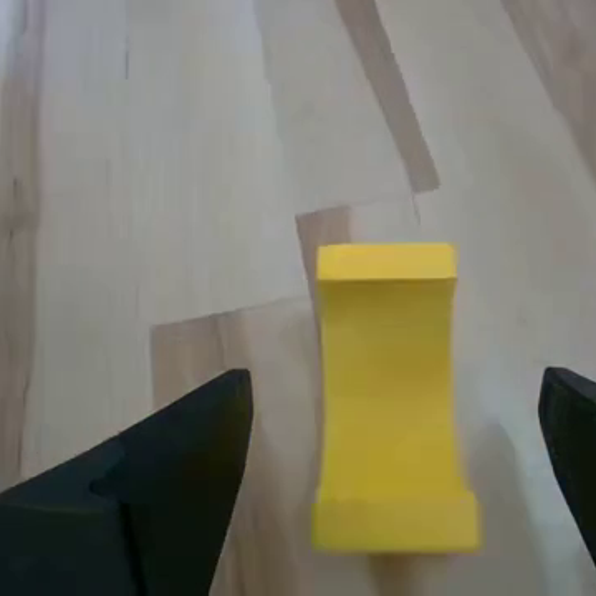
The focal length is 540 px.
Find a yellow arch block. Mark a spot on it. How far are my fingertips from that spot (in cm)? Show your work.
Where the fingertips would meet: pixel (399, 393), depth: about 10.9 cm
Yellow arch block: pixel (404, 514), depth: about 9.5 cm
Forward = object depth - fingertip depth = 9.5 - 10.9 = -1.4 cm
Right of the fingertips: about 0.0 cm
Down from the fingertips: about 1.9 cm
Distance = sqrt(forward^2 + right^2 + down^2) = sqrt((-1.4)^2 + 0.0^2 + 1.9^2) = 2.4 cm
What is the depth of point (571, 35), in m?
0.18
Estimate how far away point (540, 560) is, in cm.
11.3
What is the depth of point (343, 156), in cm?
16.1
